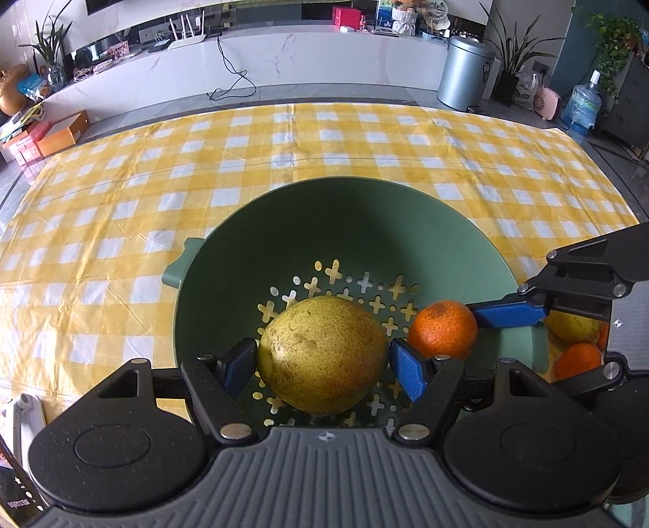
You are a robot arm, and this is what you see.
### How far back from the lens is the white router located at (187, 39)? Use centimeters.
113.1 centimeters

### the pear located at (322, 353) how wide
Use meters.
0.055 meters

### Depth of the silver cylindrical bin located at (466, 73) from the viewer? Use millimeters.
1176 millimeters

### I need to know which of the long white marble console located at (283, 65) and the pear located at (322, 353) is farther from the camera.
the long white marble console

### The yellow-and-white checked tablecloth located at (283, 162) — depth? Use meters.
0.341 meters

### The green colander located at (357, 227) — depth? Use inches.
8.9 inches

